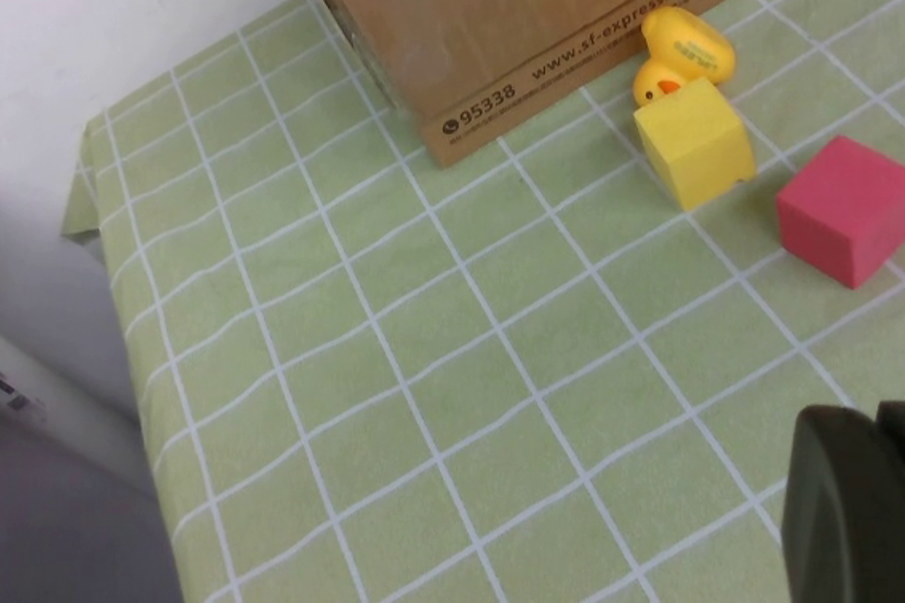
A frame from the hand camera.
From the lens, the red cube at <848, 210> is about 373 millimeters away.
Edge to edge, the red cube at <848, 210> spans 53 millimeters.
